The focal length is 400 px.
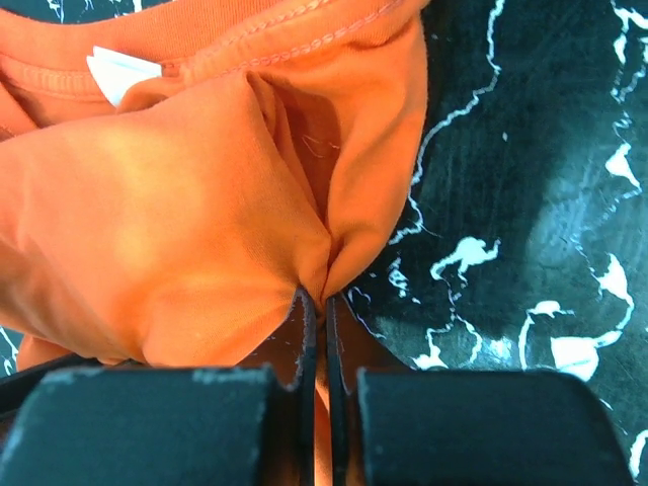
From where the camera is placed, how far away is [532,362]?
0.437ft

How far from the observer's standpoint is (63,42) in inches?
5.99

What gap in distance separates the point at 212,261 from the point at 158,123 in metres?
0.047

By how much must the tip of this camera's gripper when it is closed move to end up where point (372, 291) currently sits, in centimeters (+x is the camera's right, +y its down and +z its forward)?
(1.8, -0.3, -0.3)

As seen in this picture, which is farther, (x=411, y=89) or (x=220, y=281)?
(x=220, y=281)

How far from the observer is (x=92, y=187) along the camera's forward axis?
13.4 cm

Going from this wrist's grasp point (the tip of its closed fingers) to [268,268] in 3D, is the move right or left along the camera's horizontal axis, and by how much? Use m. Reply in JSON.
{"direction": "left", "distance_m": 0.018}

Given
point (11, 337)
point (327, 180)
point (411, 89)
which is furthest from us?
point (11, 337)

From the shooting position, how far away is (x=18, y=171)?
5.57 inches

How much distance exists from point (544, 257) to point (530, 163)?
0.097 ft

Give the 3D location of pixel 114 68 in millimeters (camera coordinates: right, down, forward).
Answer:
(-78, -65, 143)

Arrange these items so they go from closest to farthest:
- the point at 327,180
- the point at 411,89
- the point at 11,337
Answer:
the point at 411,89 → the point at 327,180 → the point at 11,337

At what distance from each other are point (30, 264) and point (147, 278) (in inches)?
2.33

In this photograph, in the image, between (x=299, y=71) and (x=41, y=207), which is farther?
(x=41, y=207)

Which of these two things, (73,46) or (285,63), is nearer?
(285,63)

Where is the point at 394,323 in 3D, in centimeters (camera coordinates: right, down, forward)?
(2.5, 2.8, 14.7)

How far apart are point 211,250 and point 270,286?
0.023 meters

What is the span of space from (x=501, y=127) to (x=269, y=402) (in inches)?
4.25

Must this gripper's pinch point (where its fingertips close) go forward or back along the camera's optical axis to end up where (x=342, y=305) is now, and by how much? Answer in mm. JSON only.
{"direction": "back", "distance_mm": 24}

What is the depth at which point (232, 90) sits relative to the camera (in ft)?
0.376

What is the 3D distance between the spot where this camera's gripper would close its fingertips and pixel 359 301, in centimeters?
1.4

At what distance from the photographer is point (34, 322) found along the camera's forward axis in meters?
0.174

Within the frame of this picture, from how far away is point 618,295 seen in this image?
0.117m

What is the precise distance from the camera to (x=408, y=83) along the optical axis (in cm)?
10.9

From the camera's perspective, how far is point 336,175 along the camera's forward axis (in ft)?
0.391

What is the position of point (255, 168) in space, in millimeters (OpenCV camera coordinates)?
(-22, -24, 119)

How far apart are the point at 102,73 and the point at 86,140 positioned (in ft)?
0.107
